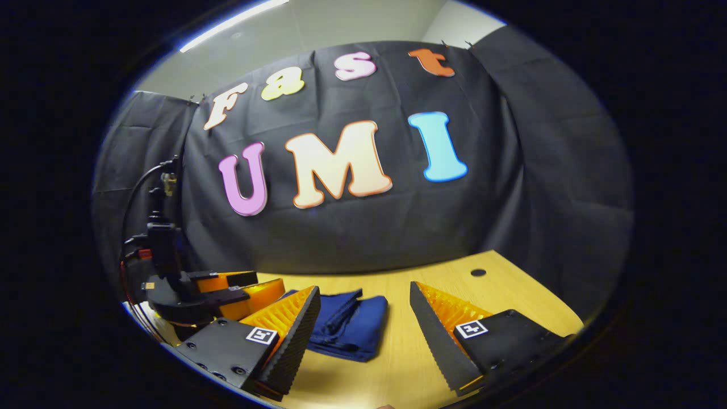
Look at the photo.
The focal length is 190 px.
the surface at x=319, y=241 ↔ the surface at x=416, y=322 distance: 47.2 cm.
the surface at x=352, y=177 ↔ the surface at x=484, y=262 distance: 59.8 cm.
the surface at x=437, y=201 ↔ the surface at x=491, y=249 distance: 35.1 cm.
